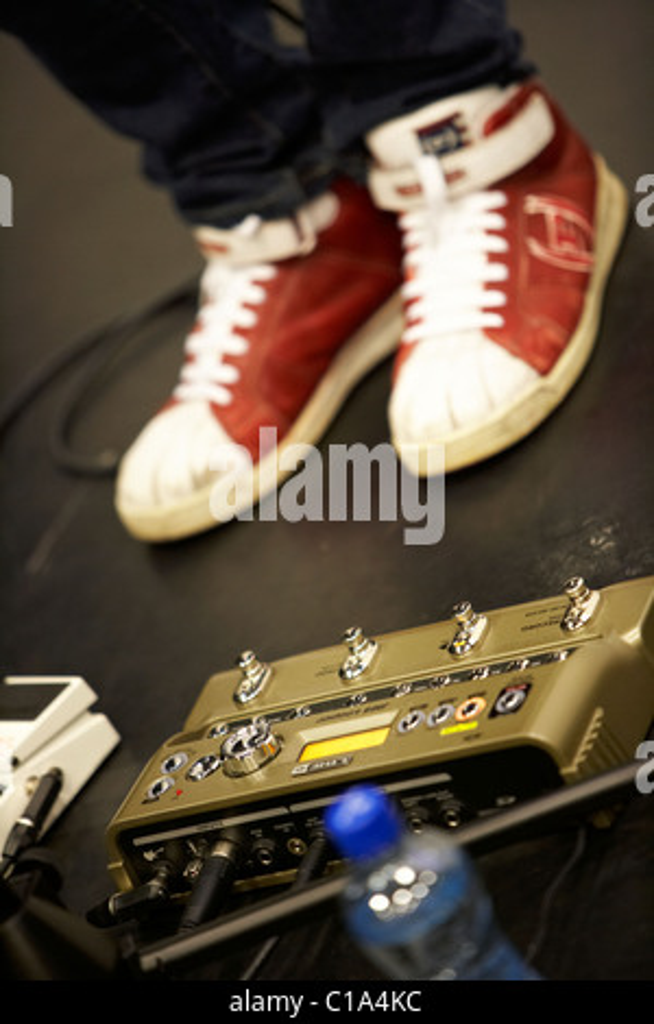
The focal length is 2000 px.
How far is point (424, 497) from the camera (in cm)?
131.5
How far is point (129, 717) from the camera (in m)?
1.270
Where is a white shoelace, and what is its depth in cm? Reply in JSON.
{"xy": [452, 260], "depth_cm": 135.7}
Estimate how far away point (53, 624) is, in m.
1.432
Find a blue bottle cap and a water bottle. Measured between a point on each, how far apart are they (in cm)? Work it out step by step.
Blue bottle cap: pixel (362, 822), depth ≈ 77.5 cm
Water bottle: pixel (417, 898), depth ≈ 82.6 cm
Difference across the image ≈ 4.6 cm
Depth difference = 82.6 − 77.5 = 5.1 cm
Distance = √(difference across the image² + depth difference²) = √(4.6² + 5.1²) = 6.9 cm
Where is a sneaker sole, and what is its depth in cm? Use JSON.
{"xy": [556, 378], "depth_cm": 131.1}
